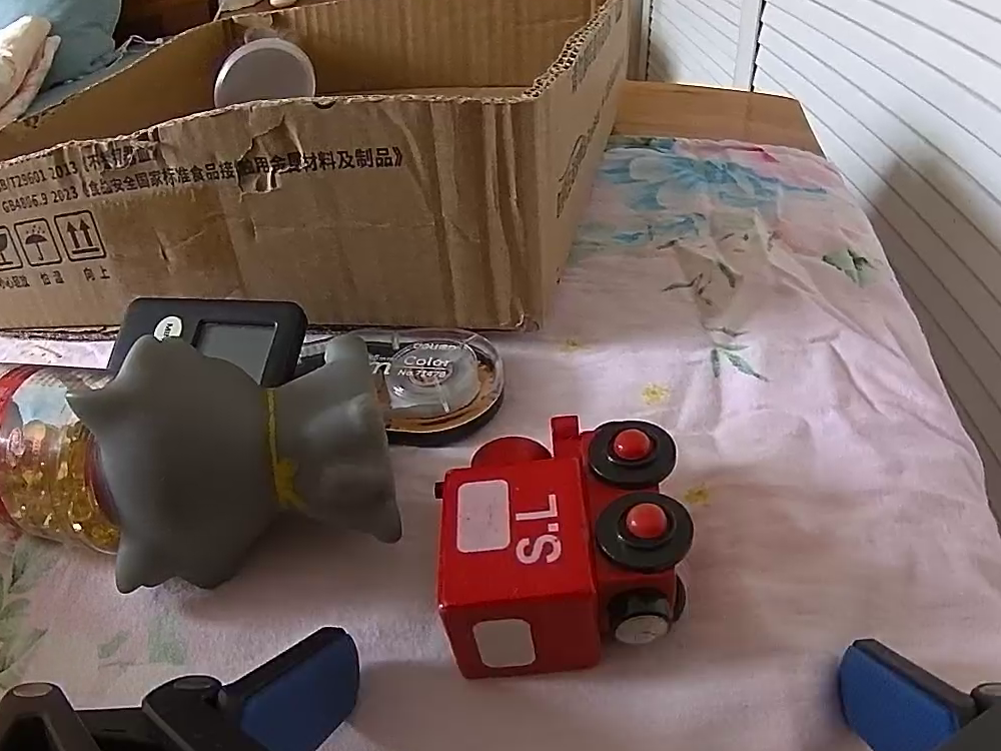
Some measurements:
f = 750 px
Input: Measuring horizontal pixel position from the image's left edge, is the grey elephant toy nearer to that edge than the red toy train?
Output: Yes.
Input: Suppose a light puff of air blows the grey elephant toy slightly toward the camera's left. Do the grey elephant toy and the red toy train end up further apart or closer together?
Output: Further apart.
